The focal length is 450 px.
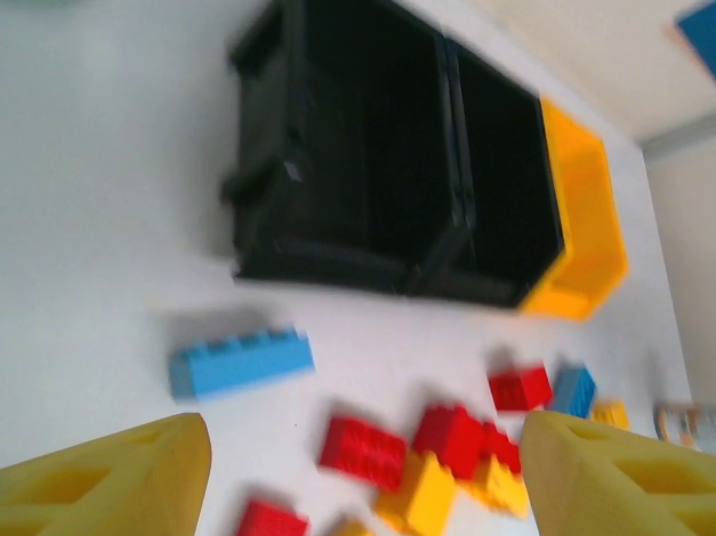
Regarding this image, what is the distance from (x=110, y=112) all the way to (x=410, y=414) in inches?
10.17

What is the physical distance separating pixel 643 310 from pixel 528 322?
30.6 centimetres

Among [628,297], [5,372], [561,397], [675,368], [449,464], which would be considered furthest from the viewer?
[675,368]

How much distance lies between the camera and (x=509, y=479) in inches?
12.27

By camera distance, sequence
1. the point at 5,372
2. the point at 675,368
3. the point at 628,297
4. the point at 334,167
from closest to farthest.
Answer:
the point at 5,372 < the point at 334,167 < the point at 628,297 < the point at 675,368

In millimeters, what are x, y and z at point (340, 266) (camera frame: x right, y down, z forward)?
(-10, -1, 251)

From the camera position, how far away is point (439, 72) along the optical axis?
29.1cm

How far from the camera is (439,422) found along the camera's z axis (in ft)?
0.980

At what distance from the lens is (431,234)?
0.274 metres

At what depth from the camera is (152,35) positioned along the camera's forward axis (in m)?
0.254

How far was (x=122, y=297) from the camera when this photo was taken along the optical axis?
0.214 m

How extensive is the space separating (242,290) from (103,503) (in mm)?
197

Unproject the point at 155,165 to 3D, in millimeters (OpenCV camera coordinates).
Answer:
(-108, -55, 238)

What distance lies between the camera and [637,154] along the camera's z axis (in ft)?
2.549

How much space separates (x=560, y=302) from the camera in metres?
0.397

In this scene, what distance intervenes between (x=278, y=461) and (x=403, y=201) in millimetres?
176

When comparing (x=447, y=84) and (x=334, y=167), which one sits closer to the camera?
(x=447, y=84)

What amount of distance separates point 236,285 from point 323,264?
2.03 inches

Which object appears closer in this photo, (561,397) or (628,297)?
(561,397)

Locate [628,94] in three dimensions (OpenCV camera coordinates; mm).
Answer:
(421, -271, 694)

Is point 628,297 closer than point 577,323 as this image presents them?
No

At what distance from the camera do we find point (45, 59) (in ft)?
0.709

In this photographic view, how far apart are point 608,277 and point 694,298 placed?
1.403ft
